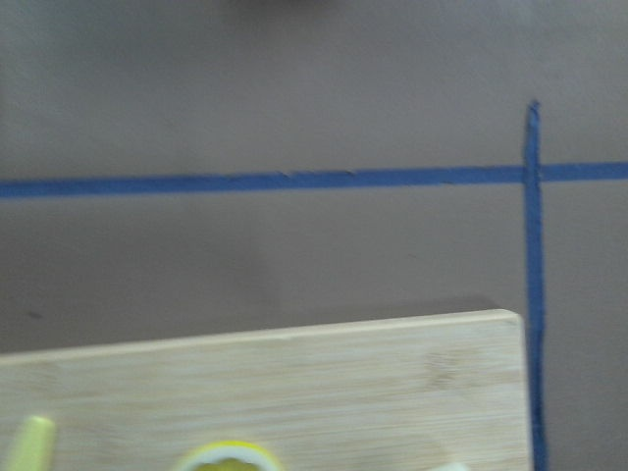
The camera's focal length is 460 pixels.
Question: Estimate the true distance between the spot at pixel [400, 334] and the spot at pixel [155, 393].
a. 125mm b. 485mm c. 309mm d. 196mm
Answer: a.

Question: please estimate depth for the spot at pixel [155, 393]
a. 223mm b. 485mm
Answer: a.

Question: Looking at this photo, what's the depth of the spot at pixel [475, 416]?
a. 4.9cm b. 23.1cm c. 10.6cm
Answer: b.

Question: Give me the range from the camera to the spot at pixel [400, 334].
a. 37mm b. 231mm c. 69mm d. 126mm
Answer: b.

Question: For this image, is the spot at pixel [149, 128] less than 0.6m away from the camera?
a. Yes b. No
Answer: a.

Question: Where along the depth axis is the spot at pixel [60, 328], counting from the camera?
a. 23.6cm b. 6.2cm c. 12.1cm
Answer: a.

